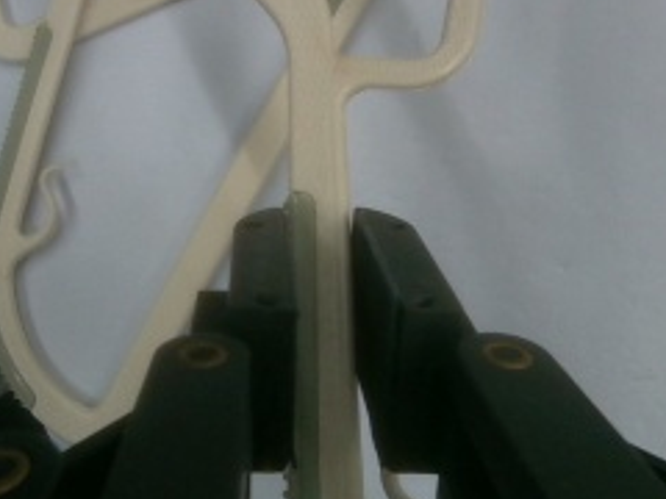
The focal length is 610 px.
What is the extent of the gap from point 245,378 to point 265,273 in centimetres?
2.0

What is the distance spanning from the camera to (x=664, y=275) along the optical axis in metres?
0.20

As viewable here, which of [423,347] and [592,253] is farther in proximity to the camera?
[592,253]

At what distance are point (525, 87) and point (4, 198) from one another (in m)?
0.17

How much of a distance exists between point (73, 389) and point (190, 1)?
5.11 inches

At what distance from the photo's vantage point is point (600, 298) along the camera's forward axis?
19.4cm

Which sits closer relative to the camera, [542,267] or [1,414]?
[542,267]

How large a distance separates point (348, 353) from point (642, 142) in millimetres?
146

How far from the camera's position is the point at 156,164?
0.611ft

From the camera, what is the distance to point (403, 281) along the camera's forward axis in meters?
0.08

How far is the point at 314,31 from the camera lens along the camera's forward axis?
91 millimetres

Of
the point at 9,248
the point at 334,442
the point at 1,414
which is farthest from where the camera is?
the point at 1,414

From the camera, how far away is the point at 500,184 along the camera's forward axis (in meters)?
0.19

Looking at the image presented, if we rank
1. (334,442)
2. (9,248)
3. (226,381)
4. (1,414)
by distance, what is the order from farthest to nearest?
(1,414), (9,248), (334,442), (226,381)

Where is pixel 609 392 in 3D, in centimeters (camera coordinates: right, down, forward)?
(8.2, 4.3, 19.5)

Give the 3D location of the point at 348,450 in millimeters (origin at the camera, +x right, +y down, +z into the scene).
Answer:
(2, 29, 91)

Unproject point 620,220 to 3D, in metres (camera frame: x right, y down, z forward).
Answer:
(0.087, -0.009, 0.194)

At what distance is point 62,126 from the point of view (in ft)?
0.60

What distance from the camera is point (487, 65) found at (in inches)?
7.52

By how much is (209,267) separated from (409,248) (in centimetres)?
11.0

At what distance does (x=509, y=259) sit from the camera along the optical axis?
0.633ft

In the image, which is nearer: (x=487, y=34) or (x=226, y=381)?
(x=226, y=381)

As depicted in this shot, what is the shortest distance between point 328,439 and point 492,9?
152 millimetres
